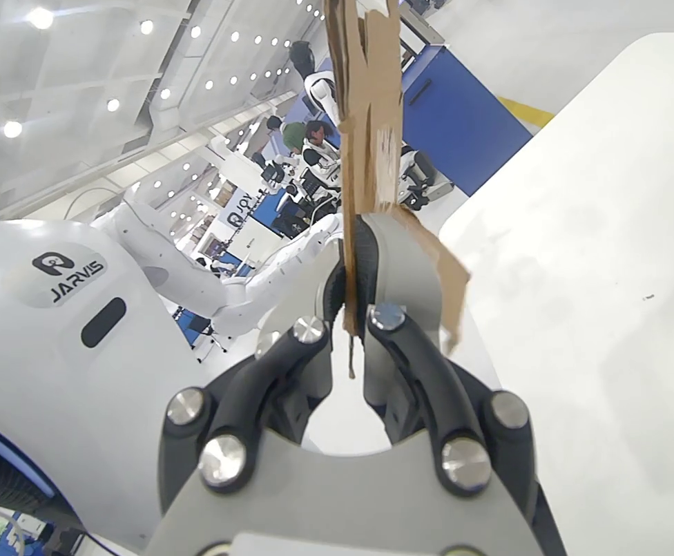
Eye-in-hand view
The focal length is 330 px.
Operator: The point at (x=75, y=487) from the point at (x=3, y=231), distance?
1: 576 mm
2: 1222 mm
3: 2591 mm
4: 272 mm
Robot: 4
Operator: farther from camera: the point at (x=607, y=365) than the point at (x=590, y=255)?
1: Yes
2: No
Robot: 2
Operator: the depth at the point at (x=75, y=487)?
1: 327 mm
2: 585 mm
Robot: 1
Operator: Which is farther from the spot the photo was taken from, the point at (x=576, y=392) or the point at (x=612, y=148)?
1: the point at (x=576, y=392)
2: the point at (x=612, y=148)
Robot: 2
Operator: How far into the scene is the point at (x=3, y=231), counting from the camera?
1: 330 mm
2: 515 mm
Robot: 1
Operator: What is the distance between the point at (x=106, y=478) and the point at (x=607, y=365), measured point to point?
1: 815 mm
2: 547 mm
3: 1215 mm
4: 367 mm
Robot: 2
